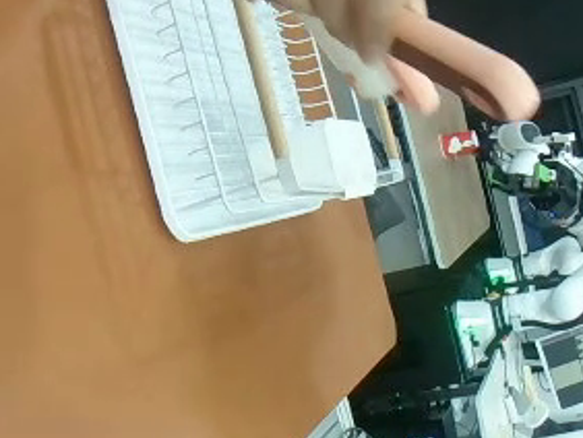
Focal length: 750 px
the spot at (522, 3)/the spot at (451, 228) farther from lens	spot at (522, 3)
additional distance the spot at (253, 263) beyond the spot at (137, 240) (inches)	7.8
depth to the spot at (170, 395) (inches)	25.2
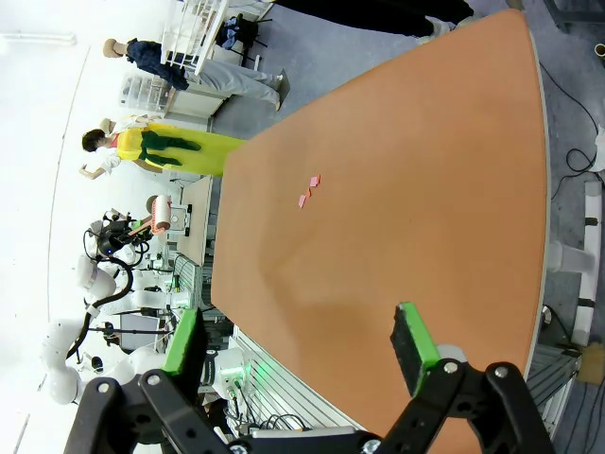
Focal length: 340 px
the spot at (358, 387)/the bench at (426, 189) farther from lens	spot at (358, 387)
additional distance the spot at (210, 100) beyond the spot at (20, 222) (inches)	44.5
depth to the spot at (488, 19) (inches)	13.6
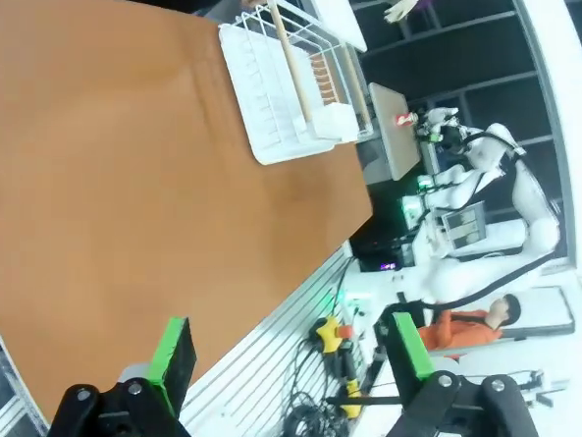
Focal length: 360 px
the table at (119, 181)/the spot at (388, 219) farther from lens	spot at (388, 219)
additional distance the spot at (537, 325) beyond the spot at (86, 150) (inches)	109.3
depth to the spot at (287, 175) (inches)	31.0
